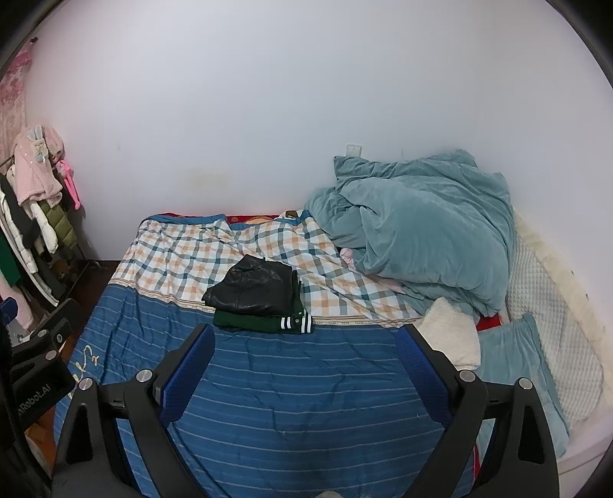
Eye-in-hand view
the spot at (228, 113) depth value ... 103 cm
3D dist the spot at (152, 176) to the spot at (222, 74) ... 79 cm
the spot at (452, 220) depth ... 96 cm
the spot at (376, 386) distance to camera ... 86 cm
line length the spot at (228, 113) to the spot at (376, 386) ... 150 cm
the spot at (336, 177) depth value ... 135 cm
